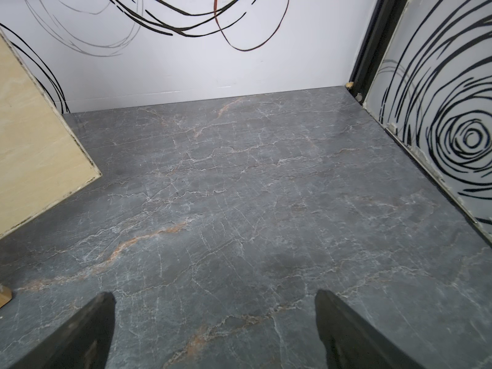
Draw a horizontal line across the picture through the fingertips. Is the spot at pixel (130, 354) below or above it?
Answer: below
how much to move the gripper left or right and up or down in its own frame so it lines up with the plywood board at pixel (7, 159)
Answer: left: 17.4 cm; up: 2.9 cm
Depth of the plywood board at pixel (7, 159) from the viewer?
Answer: 17.1 cm
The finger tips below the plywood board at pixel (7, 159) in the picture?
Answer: yes
